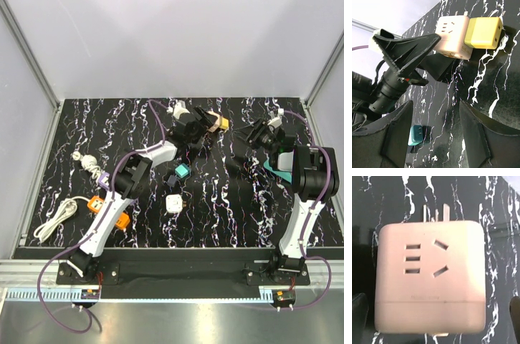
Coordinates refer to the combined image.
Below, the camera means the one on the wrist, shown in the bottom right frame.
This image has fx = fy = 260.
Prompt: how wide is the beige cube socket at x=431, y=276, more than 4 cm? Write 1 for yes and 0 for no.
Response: 1

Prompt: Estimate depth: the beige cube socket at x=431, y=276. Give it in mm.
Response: 128 mm

